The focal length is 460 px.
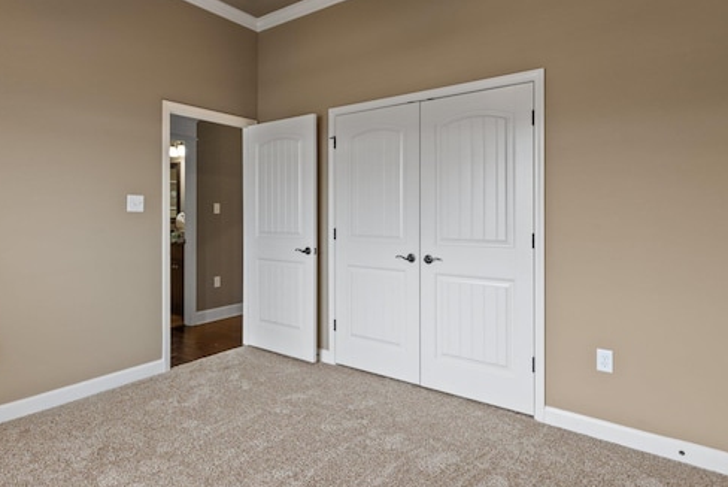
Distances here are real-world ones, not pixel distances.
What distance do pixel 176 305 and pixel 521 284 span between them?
4.13 metres

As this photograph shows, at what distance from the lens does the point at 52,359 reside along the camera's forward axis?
111 inches

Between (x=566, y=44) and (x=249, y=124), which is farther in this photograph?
(x=249, y=124)

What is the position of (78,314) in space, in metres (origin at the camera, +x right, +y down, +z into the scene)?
(-1.86, 0.46, 2.94)

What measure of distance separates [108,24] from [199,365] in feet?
8.34

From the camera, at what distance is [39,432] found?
2479 mm

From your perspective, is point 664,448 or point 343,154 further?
point 343,154

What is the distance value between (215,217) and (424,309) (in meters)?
2.95

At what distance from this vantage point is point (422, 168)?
3084 mm

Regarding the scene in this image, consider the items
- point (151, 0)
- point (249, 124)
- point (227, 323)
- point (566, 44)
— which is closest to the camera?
point (566, 44)

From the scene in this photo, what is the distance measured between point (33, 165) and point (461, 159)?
2.61 meters

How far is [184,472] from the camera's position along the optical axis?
2126mm

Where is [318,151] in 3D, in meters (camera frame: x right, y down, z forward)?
(-0.37, -0.74, 3.64)

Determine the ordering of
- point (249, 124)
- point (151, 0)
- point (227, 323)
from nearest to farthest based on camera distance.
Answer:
point (151, 0) → point (249, 124) → point (227, 323)

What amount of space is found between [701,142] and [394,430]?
6.90 feet

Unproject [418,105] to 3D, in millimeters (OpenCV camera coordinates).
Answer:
(366, -939, 3082)

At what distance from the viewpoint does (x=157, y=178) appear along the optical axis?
10.8 feet

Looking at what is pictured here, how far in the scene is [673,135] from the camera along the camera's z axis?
2.27m

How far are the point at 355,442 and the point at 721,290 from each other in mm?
1899

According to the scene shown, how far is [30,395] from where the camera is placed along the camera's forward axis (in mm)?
2725

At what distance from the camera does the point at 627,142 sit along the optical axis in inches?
94.2

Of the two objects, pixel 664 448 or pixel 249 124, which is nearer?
pixel 664 448

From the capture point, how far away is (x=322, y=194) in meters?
3.65
